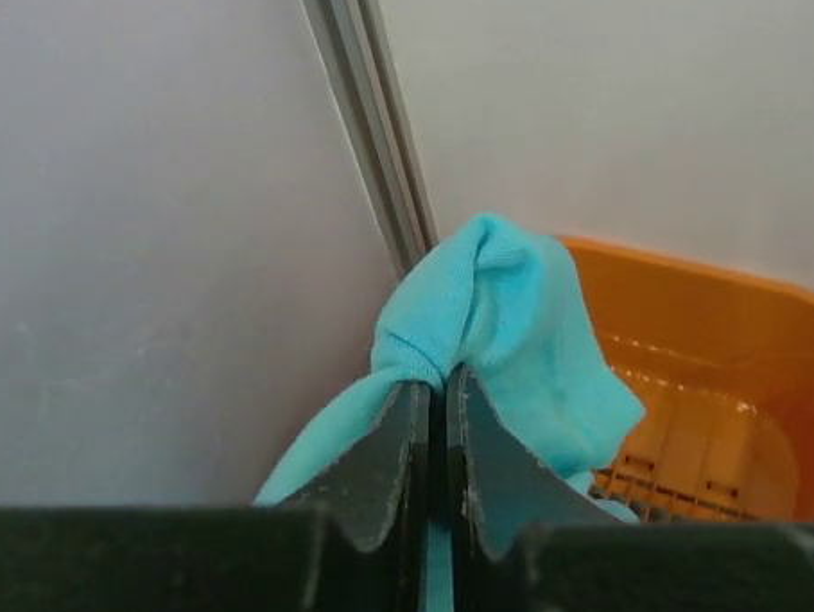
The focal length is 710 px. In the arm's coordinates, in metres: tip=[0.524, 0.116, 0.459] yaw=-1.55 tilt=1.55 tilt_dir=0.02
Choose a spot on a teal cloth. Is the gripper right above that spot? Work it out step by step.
Teal cloth: at (493, 302)
Going straight down, the gripper lands at: (441, 383)
Offset right in the image ≈ 0.012 m
Offset up in the image ≈ 0.014 m
Image right, in the arm's axes = (cos(yaw), sin(yaw)) = (cos(-1.55), sin(-1.55)) = (0.021, -1.000)
Image up, in the arm's axes = (-sin(yaw), cos(yaw)) = (1.000, 0.021)
Move = offset right × image right + offset up × image up = 0.012 × (0.021, -1.000) + 0.014 × (1.000, 0.021) = (0.014, -0.012) m
New position = tip + move = (0.524, 0.116) + (0.014, -0.012) = (0.538, 0.104) m
Distance to move = √(0.014² + (-0.012)²) = 0.018 m
Lined up (within 0.02 m)? 0.018 < 0.02, so yes
